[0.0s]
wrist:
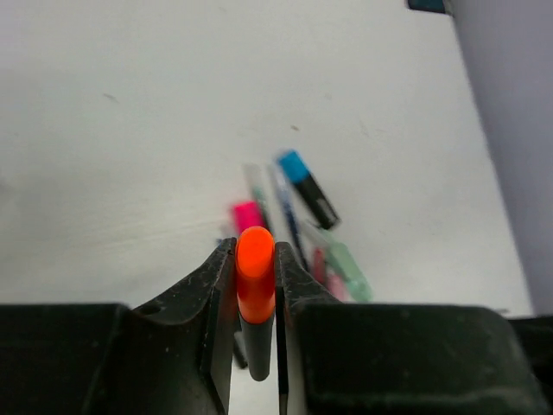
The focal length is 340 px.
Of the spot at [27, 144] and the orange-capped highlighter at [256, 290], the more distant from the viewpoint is the spot at [27, 144].
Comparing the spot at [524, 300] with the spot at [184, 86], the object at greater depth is the spot at [524, 300].
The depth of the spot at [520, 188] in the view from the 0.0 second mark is 24 inches.
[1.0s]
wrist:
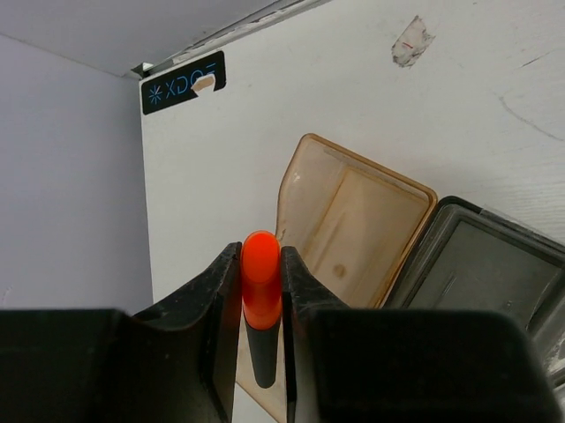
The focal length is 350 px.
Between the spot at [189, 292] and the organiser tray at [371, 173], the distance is 7 inches.
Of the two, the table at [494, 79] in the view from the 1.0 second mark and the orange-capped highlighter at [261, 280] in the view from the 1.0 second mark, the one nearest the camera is the orange-capped highlighter.
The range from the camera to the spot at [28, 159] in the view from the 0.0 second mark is 11 inches.
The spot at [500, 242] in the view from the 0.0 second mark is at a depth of 22 inches.
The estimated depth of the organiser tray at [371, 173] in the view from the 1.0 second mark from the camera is 9 inches.
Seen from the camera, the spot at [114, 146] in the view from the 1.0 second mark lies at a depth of 15 inches.
